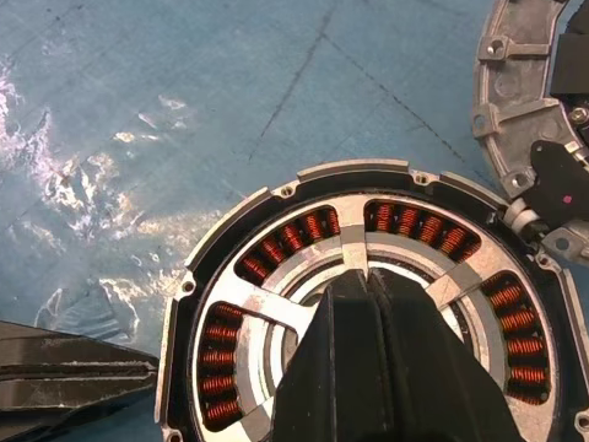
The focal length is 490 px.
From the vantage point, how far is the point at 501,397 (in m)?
0.067

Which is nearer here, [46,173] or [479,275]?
[479,275]

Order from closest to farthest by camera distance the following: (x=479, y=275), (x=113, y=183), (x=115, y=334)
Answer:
(x=479, y=275) → (x=115, y=334) → (x=113, y=183)

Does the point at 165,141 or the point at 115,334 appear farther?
the point at 165,141

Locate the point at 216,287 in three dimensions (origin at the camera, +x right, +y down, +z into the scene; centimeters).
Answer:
(-1.8, 1.6, 11.6)

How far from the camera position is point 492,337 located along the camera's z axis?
0.344 feet

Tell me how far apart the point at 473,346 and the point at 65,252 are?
136mm

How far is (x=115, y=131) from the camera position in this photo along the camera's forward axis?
0.625 feet

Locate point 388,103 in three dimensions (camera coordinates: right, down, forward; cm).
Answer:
(3.4, -4.2, 17.5)

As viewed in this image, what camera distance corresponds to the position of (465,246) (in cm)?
11.5

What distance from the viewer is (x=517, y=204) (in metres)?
0.112

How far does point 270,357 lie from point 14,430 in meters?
0.060

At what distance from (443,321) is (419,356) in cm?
1.4

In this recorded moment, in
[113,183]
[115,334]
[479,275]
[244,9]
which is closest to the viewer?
[479,275]

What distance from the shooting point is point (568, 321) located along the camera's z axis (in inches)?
3.89

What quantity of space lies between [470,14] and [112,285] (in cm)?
16.7

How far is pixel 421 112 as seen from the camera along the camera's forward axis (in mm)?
171

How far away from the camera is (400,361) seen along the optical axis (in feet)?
0.216

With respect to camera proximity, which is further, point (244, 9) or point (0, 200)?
point (244, 9)

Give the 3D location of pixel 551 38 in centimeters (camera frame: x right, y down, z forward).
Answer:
(5.9, -4.2, 11.0)

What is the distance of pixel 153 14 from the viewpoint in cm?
21.8

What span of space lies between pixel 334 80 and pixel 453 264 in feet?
0.321

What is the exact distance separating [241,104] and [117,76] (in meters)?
0.058
